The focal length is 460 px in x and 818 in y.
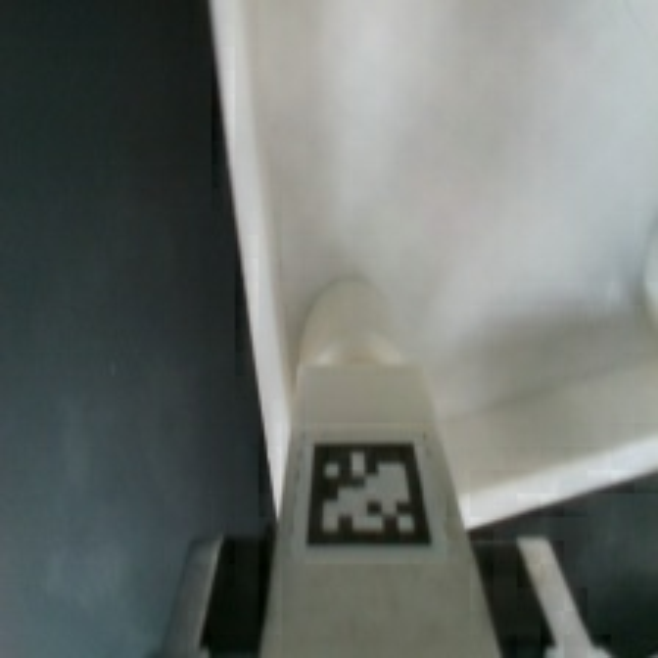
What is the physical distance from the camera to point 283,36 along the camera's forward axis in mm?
131

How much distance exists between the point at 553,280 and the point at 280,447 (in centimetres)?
9.4

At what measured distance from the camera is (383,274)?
148 millimetres

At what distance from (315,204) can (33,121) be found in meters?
0.08

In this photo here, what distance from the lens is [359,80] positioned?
13.5 cm

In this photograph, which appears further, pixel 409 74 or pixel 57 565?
pixel 57 565

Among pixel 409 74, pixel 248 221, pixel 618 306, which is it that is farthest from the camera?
pixel 618 306

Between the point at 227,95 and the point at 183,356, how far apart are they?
63 millimetres

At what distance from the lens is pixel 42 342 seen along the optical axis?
0.15 m

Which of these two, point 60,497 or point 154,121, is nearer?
point 154,121

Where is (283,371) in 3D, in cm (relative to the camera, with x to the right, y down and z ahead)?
(-1.4, 0.7, 12.6)

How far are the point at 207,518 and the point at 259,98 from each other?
0.284 ft

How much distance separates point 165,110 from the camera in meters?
0.14

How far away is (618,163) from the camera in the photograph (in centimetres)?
14.5

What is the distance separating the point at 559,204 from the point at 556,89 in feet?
0.07

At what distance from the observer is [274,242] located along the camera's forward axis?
0.469 feet

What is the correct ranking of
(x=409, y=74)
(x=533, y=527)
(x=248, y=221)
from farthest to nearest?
1. (x=533, y=527)
2. (x=409, y=74)
3. (x=248, y=221)

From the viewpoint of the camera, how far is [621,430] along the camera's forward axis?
0.15m

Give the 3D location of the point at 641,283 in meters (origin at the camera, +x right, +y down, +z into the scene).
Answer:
(0.102, -0.008, 0.155)

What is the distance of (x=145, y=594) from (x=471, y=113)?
14.8 centimetres

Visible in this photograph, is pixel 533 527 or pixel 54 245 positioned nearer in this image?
pixel 54 245

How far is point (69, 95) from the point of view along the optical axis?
0.439 feet

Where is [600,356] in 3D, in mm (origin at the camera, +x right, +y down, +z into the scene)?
(91, 6, 159)
